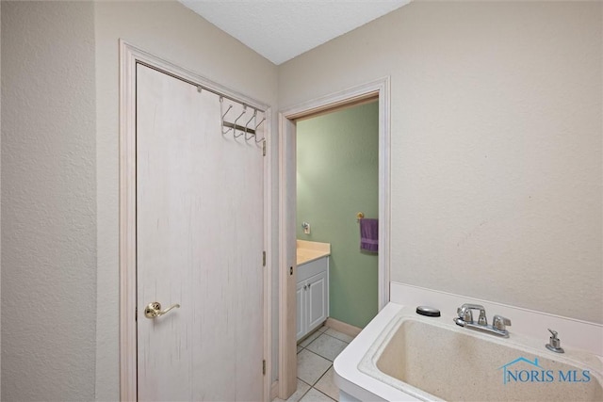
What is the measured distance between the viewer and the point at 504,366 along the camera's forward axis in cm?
85

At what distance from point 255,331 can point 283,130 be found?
1392mm

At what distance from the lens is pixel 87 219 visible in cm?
86

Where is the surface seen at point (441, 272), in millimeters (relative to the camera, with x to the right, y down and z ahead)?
(655, 335, 1067)

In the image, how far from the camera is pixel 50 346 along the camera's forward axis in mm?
871

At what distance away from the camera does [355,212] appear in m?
2.37

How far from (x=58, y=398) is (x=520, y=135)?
2050 mm

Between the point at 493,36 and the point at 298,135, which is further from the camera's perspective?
the point at 298,135

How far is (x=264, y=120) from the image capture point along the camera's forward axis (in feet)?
5.17

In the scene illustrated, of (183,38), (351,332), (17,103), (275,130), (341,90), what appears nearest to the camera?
(17,103)

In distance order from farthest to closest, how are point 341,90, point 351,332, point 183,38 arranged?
1. point 351,332
2. point 341,90
3. point 183,38

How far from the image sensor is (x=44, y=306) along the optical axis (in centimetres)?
87

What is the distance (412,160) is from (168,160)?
3.88 ft

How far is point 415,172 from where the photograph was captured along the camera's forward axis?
1130 mm

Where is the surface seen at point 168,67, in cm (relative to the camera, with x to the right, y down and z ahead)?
(-63, -63, 107)

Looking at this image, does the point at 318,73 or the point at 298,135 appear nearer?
the point at 318,73

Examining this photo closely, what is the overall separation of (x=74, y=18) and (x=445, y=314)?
195 centimetres

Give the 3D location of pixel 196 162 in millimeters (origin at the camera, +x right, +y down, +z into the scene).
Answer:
(-545, -200, 1183)

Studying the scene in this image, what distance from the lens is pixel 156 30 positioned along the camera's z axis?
1039mm

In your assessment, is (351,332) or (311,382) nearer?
(311,382)

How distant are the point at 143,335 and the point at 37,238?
0.57 m

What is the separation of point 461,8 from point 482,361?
150 cm

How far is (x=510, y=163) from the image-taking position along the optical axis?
92 cm
